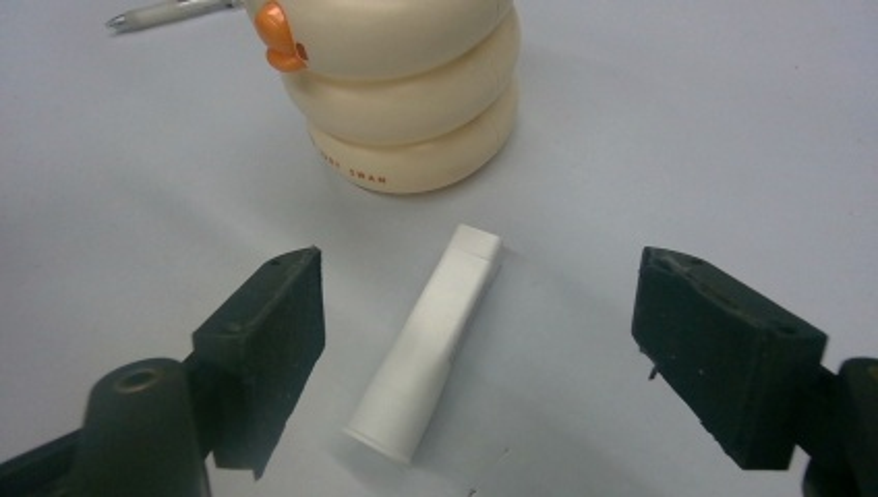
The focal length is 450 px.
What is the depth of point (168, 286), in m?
0.206
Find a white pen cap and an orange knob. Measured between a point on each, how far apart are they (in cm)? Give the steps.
White pen cap: pixel (431, 346), depth ~ 15.4 cm
Orange knob: pixel (278, 36), depth ~ 14.2 cm
Gap across the image ~ 11.2 cm
Depth gap = 15.4 - 14.2 = 1.2 cm
Distance = sqrt(gap across the image**2 + depth gap**2) = sqrt(11.2**2 + 1.2**2) = 11.3 cm
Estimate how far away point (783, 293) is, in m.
0.168
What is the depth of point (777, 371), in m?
0.065
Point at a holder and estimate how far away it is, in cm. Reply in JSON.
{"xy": [408, 98], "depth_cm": 16.1}
